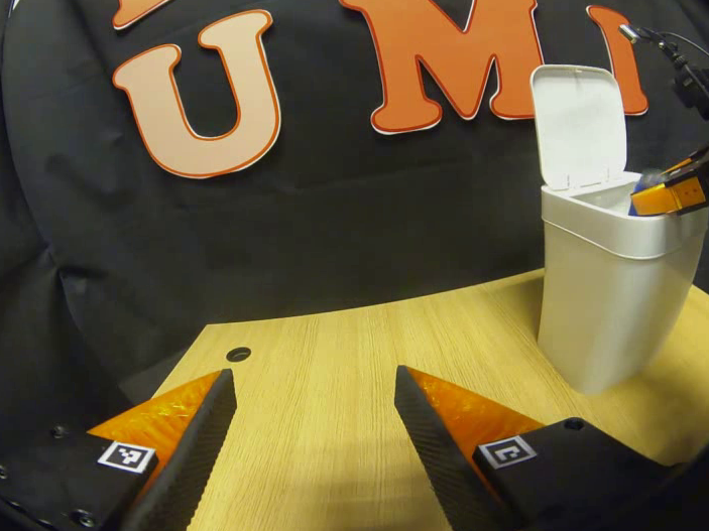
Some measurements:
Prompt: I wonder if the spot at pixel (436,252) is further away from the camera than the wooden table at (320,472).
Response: Yes.

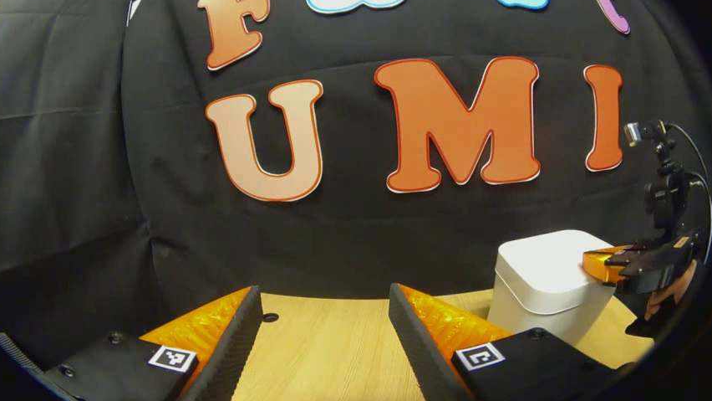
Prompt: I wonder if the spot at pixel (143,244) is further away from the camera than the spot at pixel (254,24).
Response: Yes.

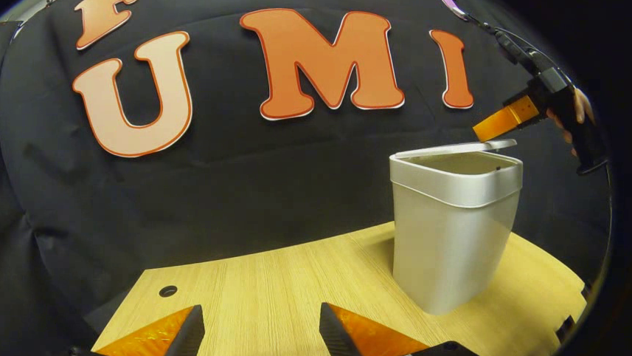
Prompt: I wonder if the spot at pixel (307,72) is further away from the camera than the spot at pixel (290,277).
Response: No.

